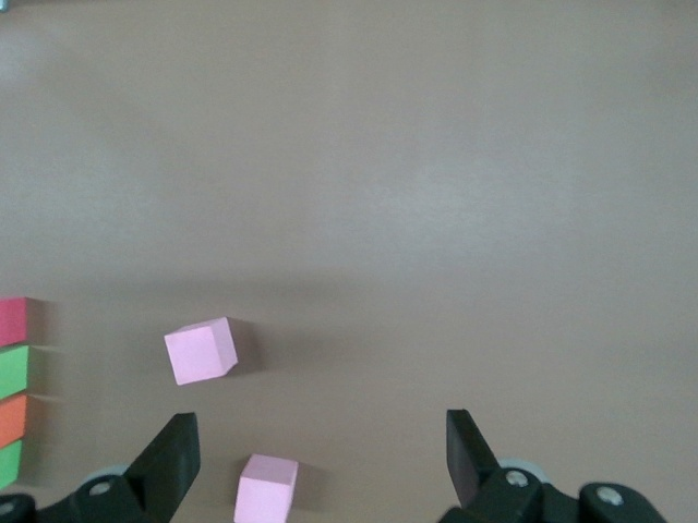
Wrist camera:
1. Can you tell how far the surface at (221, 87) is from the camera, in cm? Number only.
54.5
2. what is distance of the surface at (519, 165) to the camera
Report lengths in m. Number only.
0.531
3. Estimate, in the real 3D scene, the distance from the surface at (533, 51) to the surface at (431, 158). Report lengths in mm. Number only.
182
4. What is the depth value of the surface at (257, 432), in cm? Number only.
57.2
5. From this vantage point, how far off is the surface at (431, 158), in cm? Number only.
53.7
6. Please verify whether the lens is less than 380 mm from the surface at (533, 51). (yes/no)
no
